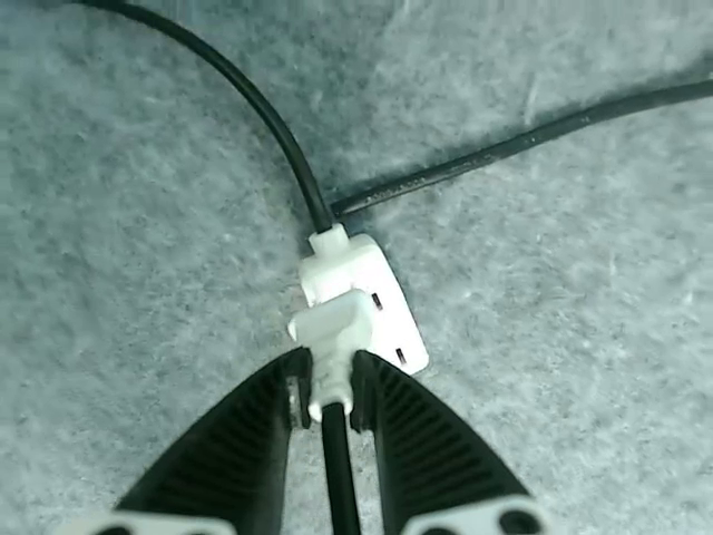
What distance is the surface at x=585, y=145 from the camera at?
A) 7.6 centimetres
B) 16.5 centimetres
B)
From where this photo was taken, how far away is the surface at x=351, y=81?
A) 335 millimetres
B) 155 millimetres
B)
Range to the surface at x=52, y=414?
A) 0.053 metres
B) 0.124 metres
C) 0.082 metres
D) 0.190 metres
D)
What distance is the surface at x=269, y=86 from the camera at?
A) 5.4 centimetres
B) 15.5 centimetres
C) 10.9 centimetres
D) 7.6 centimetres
B)
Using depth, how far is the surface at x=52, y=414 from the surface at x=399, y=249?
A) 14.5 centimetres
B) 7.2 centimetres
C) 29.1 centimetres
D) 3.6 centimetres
A)
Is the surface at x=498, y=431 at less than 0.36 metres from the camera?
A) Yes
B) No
A)
